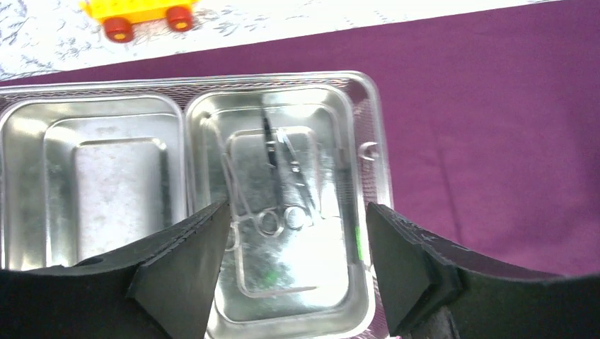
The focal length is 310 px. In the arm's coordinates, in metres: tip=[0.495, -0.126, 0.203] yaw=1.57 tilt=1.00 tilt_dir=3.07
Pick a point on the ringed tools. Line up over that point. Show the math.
Ringed tools: at (277, 185)
Where the gripper would land: (281, 210)
Offset right in the image: about -0.005 m
Offset up in the image: about 0.027 m
Image right, in the arm's axes = (cos(yaw), sin(yaw)) = (cos(1.57), sin(1.57)) = (0.001, 1.000)
Image up, in the arm's axes = (-sin(yaw), cos(yaw)) = (-1.000, 0.001)
Move = offset right * image right + offset up * image up = -0.005 * (0.001, 1.000) + 0.027 * (-1.000, 0.001) = (-0.027, -0.005) m
New position = tip + move = (0.495, -0.126) + (-0.027, -0.005) = (0.468, -0.131) m
Length of the move = sqrt((-0.027)^2 + (-0.005)^2) = 0.027 m
Lined up already (within 0.02 m)? 0.027 >= 0.02, so no
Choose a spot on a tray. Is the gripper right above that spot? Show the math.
Tray: at (368, 106)
Where the gripper would land: (281, 210)
Offset right in the image: about 0.076 m
Offset up in the image: about 0.095 m
Image right, in the arm's axes = (cos(yaw), sin(yaw)) = (cos(1.57), sin(1.57)) = (0.001, 1.000)
Image up, in the arm's axes = (-sin(yaw), cos(yaw)) = (-1.000, 0.001)
Move = offset right * image right + offset up * image up = 0.076 * (0.001, 1.000) + 0.095 * (-1.000, 0.001) = (-0.095, 0.076) m
New position = tip + move = (0.495, -0.126) + (-0.095, 0.076) = (0.400, -0.050) m
Length of the move = sqrt((-0.095)^2 + 0.076^2) = 0.122 m
Lined up (within 0.02 m)? 0.122 >= 0.02, so no
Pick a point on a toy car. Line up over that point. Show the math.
Toy car: at (144, 13)
Where the gripper would land: (281, 210)
Offset right in the image: about -0.144 m
Offset up in the image: about 0.201 m
Image right, in the arm's axes = (cos(yaw), sin(yaw)) = (cos(1.57), sin(1.57)) = (0.001, 1.000)
Image up, in the arm's axes = (-sin(yaw), cos(yaw)) = (-1.000, 0.001)
Move = offset right * image right + offset up * image up = -0.144 * (0.001, 1.000) + 0.201 * (-1.000, 0.001) = (-0.201, -0.144) m
New position = tip + move = (0.495, -0.126) + (-0.201, -0.144) = (0.294, -0.270) m
Length of the move = sqrt((-0.201)^2 + (-0.144)^2) = 0.247 m
Lined up already (within 0.02 m)? 0.247 >= 0.02, so no
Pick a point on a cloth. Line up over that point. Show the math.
Cloth: at (495, 106)
Where the gripper would land: (281, 210)
Offset right in the image: about 0.255 m
Offset up in the image: about 0.125 m
Image right, in the arm's axes = (cos(yaw), sin(yaw)) = (cos(1.57), sin(1.57)) = (0.001, 1.000)
Image up, in the arm's axes = (-sin(yaw), cos(yaw)) = (-1.000, 0.001)
Move = offset right * image right + offset up * image up = 0.255 * (0.001, 1.000) + 0.125 * (-1.000, 0.001) = (-0.125, 0.255) m
New position = tip + move = (0.495, -0.126) + (-0.125, 0.255) = (0.370, 0.129) m
Length of the move = sqrt((-0.125)^2 + 0.255^2) = 0.284 m
Lined up already (within 0.02 m)? 0.284 >= 0.02, so no
